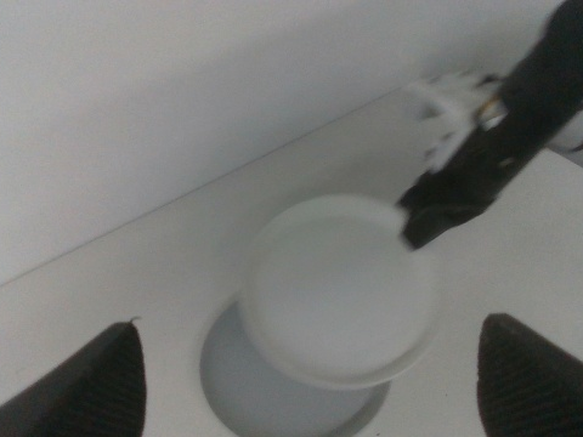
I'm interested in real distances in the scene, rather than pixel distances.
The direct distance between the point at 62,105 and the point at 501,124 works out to 0.410 m.
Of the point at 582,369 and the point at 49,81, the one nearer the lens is the point at 582,369.
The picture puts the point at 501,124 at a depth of 0.385 m.
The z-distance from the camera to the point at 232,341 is 0.573 m.
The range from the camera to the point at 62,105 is 0.549 m.
